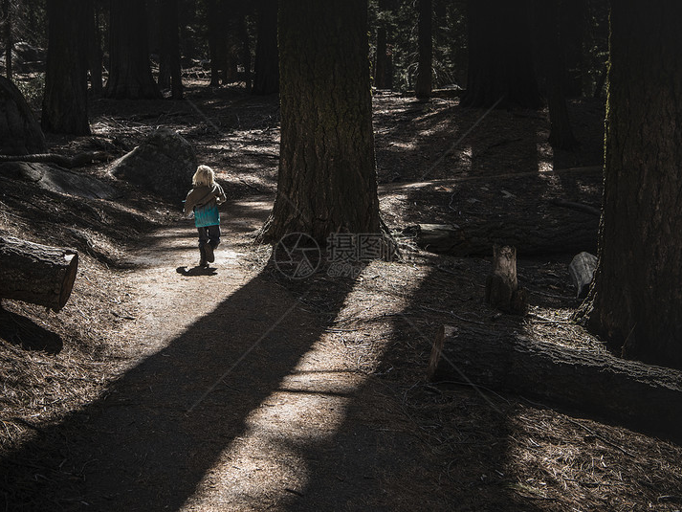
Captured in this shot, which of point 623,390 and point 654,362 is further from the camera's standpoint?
point 654,362

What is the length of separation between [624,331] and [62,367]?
5167mm

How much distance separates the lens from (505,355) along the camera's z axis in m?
5.30

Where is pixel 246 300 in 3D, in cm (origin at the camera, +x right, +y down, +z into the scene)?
(-105, 50, 712)

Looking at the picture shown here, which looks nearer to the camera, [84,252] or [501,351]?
[501,351]

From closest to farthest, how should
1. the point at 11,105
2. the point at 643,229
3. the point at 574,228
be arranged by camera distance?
the point at 643,229 → the point at 574,228 → the point at 11,105

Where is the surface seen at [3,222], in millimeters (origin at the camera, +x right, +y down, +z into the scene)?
(-4041, -401, 7678)

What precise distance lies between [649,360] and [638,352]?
0.38 feet

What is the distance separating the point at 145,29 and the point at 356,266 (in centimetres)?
2131

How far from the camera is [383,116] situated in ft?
70.4

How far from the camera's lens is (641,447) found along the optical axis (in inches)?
189

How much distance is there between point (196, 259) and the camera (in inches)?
345

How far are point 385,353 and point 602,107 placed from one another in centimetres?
1744

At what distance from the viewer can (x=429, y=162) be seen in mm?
16582

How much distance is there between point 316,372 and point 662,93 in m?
4.07

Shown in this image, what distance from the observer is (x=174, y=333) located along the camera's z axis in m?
6.08

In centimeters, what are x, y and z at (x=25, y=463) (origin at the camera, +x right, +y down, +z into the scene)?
(-180, 118, 366)

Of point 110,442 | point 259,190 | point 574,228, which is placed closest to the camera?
point 110,442

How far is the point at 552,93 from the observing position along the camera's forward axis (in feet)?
51.8

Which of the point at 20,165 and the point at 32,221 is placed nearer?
the point at 32,221

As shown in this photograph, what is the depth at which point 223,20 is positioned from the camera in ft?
104

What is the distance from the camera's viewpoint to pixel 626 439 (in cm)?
487

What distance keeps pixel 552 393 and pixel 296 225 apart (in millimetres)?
4563
